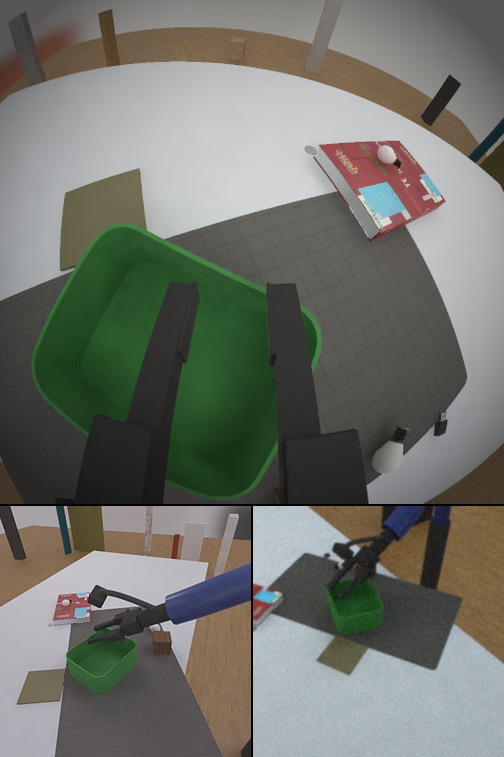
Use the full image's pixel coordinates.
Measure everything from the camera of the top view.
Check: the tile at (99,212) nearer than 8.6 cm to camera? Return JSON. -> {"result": false}
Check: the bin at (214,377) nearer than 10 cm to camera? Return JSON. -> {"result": false}
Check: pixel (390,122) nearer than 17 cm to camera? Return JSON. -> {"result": false}
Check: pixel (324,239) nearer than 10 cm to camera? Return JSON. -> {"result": false}
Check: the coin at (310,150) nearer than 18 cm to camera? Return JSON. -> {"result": false}
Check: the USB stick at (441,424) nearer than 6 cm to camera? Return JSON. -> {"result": false}
